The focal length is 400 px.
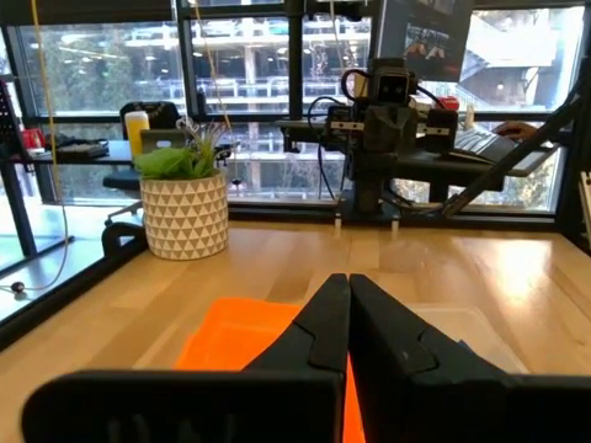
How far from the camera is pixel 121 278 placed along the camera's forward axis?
578 millimetres

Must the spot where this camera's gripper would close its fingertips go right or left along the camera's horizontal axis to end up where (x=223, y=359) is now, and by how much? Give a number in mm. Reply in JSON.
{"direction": "left", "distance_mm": 82}

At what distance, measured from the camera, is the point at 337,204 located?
31.68 inches

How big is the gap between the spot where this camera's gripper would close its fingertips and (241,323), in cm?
31.8

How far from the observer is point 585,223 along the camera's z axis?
66.7 centimetres

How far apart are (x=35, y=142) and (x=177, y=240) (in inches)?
87.56

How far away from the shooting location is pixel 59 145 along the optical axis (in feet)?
7.65

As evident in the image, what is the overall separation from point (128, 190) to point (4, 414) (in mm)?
3481

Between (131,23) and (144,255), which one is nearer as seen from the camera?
(144,255)

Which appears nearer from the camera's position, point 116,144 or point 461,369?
point 461,369

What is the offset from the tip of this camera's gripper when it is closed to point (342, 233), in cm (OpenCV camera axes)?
(7.3, 0.1, 62.6)

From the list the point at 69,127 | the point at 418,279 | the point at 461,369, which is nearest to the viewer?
the point at 461,369

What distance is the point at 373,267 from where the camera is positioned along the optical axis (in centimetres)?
58.8

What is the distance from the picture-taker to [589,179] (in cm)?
65.8

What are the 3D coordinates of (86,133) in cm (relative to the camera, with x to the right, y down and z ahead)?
(-169.7, -71.7, 330.8)

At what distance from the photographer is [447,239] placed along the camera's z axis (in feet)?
2.27

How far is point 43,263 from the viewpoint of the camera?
2.83 meters

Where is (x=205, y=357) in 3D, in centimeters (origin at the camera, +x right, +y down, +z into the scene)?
(-8.0, 12.0, 35.3)

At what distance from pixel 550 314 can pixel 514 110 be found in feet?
9.08

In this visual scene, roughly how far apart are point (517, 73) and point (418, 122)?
8.737 feet

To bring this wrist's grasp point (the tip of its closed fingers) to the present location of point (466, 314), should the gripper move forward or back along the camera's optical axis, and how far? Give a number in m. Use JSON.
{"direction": "forward", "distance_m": 0.308}

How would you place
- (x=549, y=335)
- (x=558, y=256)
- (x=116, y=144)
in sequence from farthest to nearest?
(x=116, y=144) → (x=558, y=256) → (x=549, y=335)

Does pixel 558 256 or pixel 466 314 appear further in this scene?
pixel 558 256

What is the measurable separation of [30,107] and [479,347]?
382.3 centimetres

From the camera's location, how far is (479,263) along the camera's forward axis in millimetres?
592

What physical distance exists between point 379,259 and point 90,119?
10.904ft

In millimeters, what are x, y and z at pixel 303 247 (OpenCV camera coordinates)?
(14, 45, 673)
